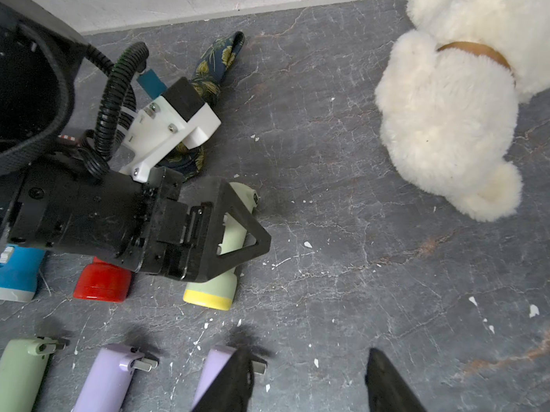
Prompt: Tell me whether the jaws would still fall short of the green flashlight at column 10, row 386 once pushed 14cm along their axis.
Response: No.

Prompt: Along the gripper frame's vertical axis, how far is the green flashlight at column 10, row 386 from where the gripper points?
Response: 17.0cm down.

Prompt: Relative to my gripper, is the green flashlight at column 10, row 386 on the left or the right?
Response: left

